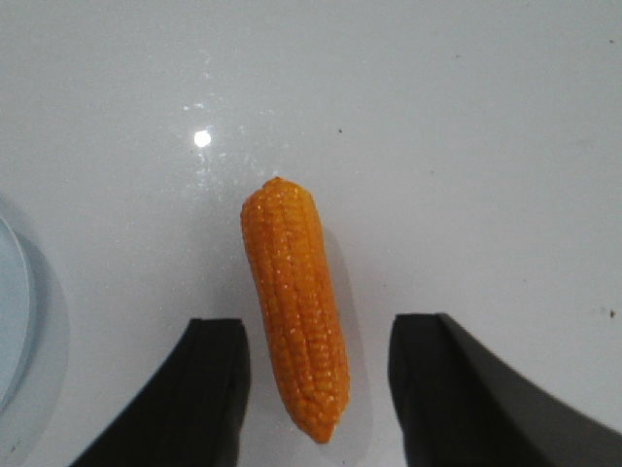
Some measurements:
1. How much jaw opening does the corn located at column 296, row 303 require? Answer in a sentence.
The estimated width of the corn located at column 296, row 303 is 39 mm.
